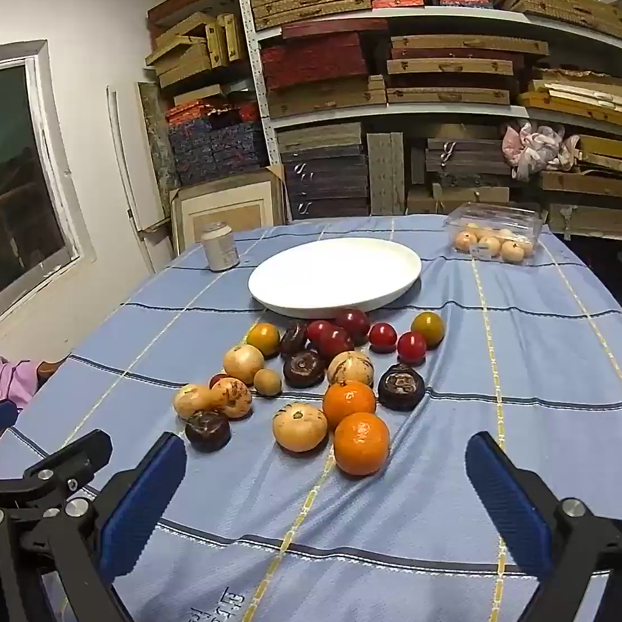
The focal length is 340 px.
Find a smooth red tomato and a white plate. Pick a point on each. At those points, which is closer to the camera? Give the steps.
Smooth red tomato: pixel (411, 344), depth ~ 34.6 cm
White plate: pixel (312, 279), depth ~ 55.2 cm
Compare the depths: 34.6 < 55.2
Answer: smooth red tomato
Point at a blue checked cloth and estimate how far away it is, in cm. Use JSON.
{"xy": [380, 587], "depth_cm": 17.7}
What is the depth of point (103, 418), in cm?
34.6
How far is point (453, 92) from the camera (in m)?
1.057
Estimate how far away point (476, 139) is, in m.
1.179
